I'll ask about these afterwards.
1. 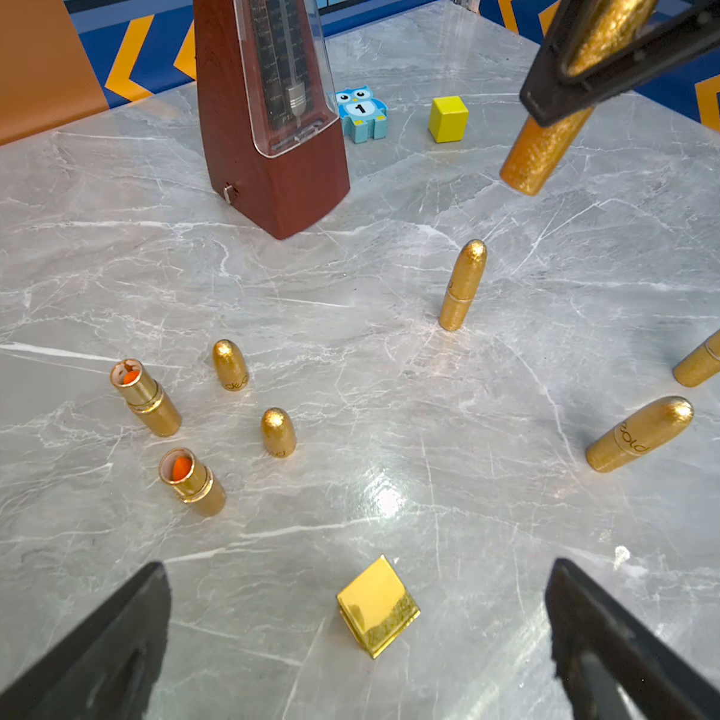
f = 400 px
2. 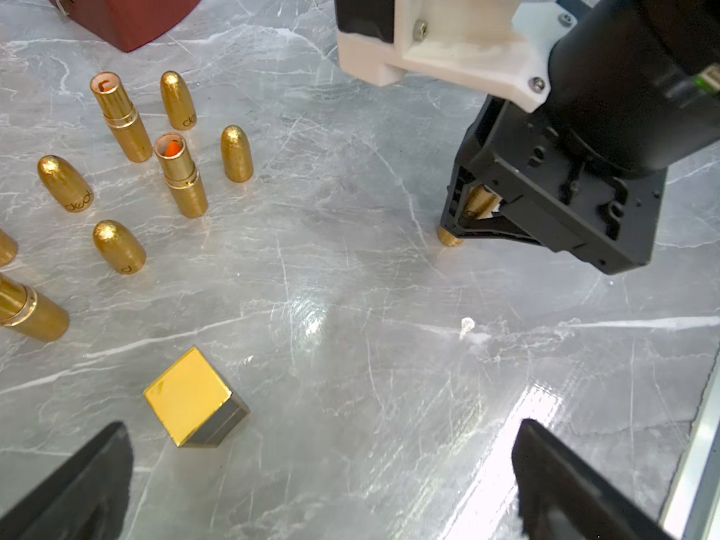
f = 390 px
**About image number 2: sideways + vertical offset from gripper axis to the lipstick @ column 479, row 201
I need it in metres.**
Right: 0.082 m; up: 0.001 m.

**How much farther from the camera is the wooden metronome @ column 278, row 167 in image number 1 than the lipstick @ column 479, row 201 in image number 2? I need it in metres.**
0.095 m.

